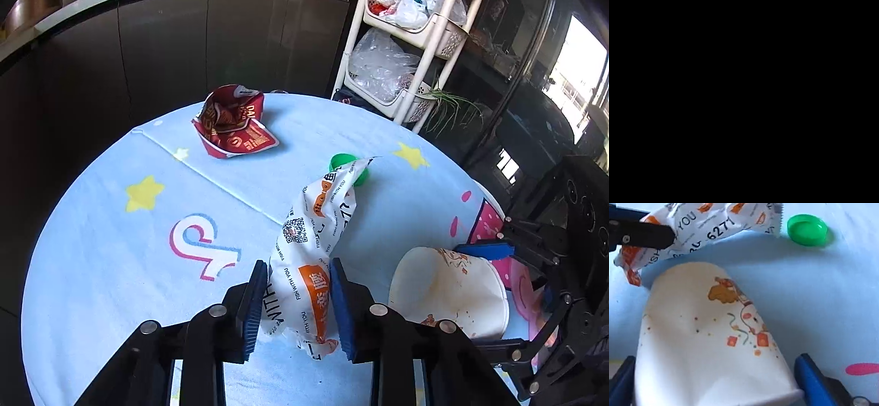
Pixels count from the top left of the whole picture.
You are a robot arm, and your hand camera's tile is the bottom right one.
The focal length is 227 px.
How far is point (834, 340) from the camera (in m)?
0.131
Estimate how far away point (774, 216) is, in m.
0.171
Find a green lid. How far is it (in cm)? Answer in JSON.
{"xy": [807, 230], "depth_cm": 18.7}
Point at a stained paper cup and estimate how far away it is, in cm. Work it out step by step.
Location: (703, 346)
Opposite edges: (638, 344), (781, 353)
Apparent size = √((781 − 638)² + (353 − 344)²) = 143 px
True size ≈ 6.8 cm
Depth = focal length × true size ÷ apparent size = 227 × 6.8 ÷ 143 = 10.8 cm
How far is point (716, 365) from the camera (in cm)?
9.2
